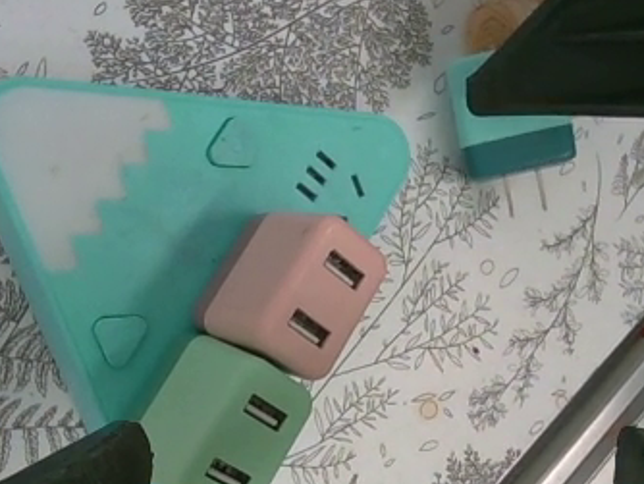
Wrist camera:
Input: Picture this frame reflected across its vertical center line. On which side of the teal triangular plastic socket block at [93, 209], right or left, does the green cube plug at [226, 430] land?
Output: Left.
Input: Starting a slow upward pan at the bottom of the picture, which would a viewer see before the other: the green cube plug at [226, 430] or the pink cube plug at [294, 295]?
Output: The green cube plug.
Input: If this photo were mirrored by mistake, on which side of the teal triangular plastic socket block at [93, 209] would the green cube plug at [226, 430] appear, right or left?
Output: Left.
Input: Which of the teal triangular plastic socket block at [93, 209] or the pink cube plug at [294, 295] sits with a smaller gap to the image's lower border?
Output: The pink cube plug.
